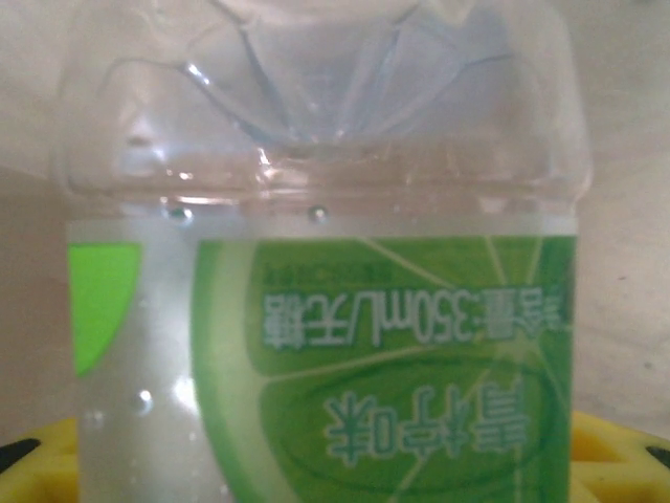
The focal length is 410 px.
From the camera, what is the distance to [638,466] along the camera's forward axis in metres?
0.060

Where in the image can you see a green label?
(387,355)

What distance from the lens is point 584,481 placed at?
0.192 ft
